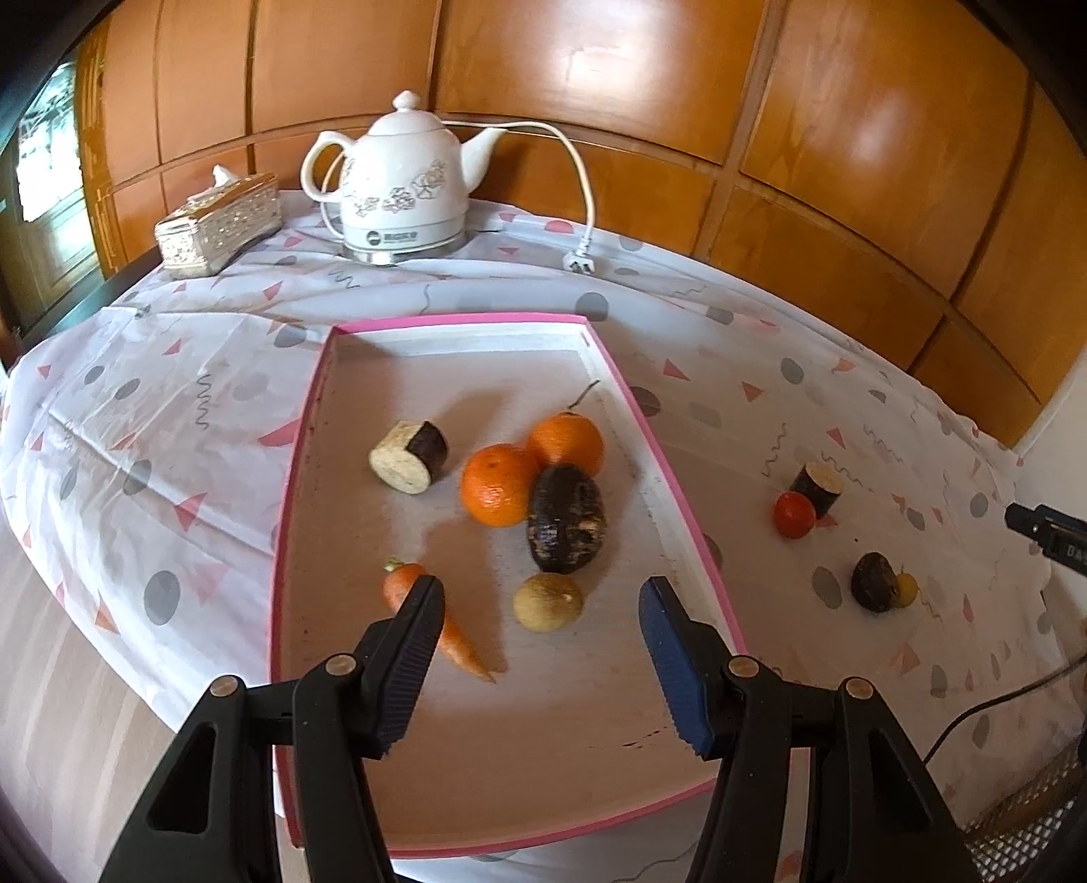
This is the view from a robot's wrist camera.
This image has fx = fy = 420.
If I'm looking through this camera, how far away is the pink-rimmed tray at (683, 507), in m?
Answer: The depth is 0.194 m.
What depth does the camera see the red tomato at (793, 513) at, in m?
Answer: I'd say 0.225 m.
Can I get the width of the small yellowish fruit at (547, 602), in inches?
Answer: I'd put it at 1.1 in.
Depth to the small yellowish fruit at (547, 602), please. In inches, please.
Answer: 6.3 in from the camera.
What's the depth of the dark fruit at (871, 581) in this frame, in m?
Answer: It's roughly 0.201 m from the lens.
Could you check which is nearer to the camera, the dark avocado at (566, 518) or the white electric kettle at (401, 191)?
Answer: The nearer one is the dark avocado.
